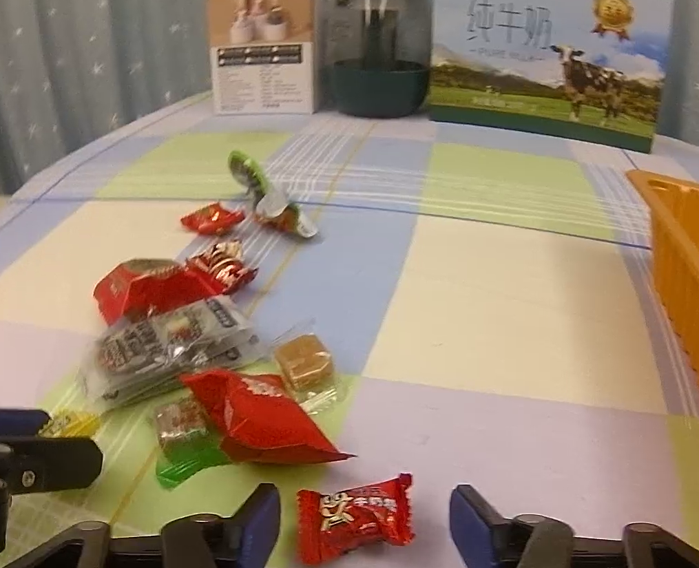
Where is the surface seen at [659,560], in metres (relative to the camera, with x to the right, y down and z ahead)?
(0.054, 0.045, 0.067)

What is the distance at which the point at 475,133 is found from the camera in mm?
555

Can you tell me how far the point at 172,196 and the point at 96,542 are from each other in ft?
1.25

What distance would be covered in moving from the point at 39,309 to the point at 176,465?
17.8 centimetres

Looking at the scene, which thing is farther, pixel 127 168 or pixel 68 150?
pixel 68 150

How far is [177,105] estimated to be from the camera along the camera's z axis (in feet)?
2.41

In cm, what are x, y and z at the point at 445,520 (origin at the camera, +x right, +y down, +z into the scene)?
(3.4, 8.3, 16.7)

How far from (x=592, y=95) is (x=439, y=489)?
20.62 inches

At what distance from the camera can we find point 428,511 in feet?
0.56

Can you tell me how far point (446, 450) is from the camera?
19.4 cm

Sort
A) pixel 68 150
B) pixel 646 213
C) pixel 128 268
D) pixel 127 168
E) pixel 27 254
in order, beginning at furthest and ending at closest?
pixel 68 150
pixel 127 168
pixel 646 213
pixel 27 254
pixel 128 268

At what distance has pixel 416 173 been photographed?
436mm

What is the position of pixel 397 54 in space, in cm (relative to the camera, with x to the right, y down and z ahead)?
(5.3, -27.5, 56.7)

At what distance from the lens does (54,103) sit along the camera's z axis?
3.236 feet

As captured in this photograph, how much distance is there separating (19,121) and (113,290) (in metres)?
1.06

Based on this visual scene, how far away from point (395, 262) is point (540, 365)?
115 millimetres

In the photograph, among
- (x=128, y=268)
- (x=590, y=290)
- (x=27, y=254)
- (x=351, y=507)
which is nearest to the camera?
(x=351, y=507)

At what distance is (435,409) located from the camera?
8.41 inches

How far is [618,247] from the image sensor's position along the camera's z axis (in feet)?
1.10

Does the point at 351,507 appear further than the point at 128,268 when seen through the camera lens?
No

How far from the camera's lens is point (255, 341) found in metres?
0.24

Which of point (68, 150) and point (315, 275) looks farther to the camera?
point (68, 150)

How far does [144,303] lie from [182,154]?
1.021ft
